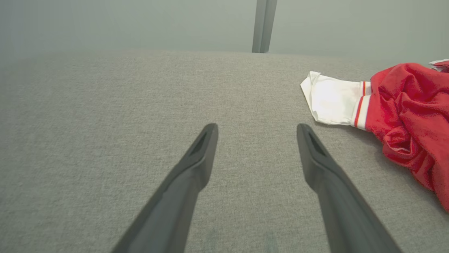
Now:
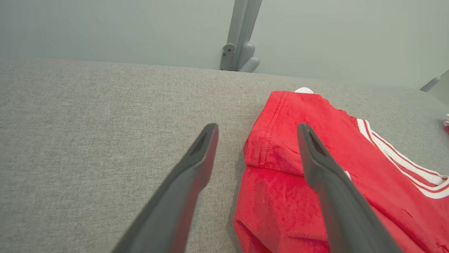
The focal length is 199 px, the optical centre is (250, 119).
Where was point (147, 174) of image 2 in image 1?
[215, 75]
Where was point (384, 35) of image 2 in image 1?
[384, 36]
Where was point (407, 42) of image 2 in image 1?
[409, 40]
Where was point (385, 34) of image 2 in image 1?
[385, 35]
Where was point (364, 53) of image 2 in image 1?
[371, 53]
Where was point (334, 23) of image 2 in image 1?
[337, 31]
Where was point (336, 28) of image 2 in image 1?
[340, 34]
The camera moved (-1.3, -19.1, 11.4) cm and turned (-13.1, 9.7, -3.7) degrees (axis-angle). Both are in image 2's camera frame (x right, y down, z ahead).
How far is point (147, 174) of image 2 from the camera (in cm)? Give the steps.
In image 1: (215, 75)
Lens distortion: small
Without the rotation = (215, 75) rotated by (13.1, -9.7, 3.7) degrees = (179, 16)
Disparity in y = 16 - 174 = -158 px
Pixels from centre = 16 - 119 = -103 px
Depth = (focal length * move down - pixels from centre * move ahead) / disparity = (199 * (-19.1) - (-103) * 11.4) / (-158) = (-3800.9 - (-1174.2)) / (-158) = -2626.7 / (-158) = 16.6 cm
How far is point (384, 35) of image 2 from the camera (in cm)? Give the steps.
In image 1: (384, 36)
Lens distortion: small
Without the rotation = (384, 36) rotated by (13.1, -9.7, 3.7) degrees = (359, -3)
Disparity in y = -3 - 35 = -38 px
Pixels from centre = -3 - 119 = -122 px
Depth = (focal length * move down - pixels from centre * move ahead) / disparity = (199 * (-19.1) - (-122) * 11.4) / (-38) = (-3800.9 - (-1390.8)) / (-38) = -2410.1 / (-38) = 63.4 cm
